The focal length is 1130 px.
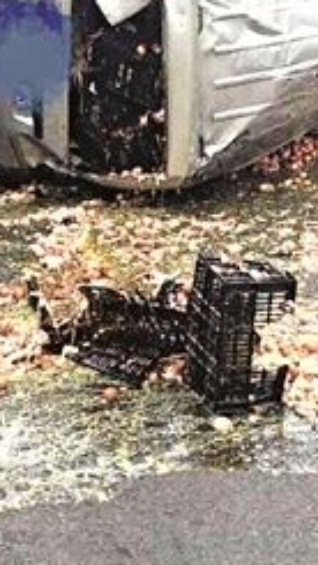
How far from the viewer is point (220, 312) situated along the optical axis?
3.99 meters

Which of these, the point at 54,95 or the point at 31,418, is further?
the point at 54,95

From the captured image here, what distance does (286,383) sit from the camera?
421 centimetres

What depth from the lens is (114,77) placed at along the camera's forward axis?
6.55 m

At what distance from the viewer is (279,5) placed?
7.06m

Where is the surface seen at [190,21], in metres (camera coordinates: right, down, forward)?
(0.17, -1.43, 6.15)

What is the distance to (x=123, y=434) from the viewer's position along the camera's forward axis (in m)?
3.86

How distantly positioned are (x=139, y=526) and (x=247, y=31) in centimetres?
406

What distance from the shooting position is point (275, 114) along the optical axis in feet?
23.4

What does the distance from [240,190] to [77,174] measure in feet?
3.64

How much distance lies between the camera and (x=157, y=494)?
137 inches

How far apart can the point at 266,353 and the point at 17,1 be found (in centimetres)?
307

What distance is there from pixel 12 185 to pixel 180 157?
1.29m

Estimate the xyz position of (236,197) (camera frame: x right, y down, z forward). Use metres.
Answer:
(0.48, -0.53, 6.95)

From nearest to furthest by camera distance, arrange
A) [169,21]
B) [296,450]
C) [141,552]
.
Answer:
1. [141,552]
2. [296,450]
3. [169,21]

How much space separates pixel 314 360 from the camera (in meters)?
4.41

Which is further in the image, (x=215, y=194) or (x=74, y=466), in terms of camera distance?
(x=215, y=194)

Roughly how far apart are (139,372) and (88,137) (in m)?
2.70

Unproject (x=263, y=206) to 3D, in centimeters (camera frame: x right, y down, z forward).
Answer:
(63, -46, 680)

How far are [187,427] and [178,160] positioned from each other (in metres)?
2.71

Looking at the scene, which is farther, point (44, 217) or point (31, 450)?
point (44, 217)

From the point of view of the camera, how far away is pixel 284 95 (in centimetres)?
714

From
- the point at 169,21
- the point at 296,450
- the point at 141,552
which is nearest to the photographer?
the point at 141,552
